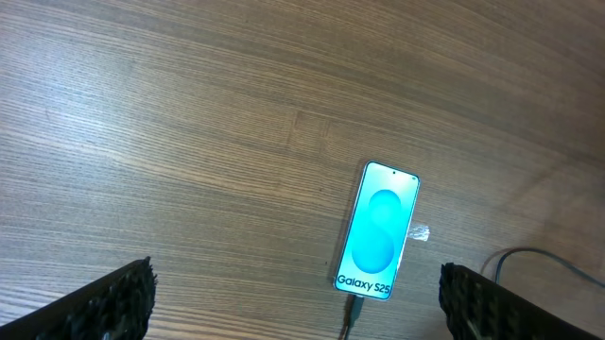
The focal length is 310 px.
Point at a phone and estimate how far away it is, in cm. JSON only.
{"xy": [388, 192], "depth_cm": 34.5}
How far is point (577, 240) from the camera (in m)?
0.42
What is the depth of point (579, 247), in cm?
42.5
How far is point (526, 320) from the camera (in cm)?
6.3
